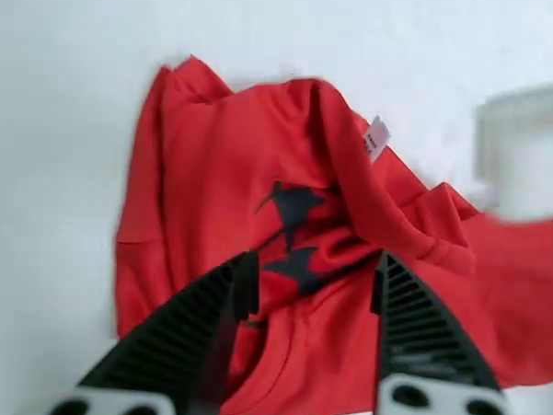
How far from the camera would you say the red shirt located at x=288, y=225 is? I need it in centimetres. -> about 23.2 centimetres
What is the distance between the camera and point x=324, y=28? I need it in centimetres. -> about 22.5 centimetres
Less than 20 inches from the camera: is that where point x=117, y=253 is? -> yes
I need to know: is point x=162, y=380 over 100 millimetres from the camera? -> no
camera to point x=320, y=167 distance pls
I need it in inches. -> about 9.0 inches
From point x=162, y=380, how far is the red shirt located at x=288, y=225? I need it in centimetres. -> about 15.2 centimetres
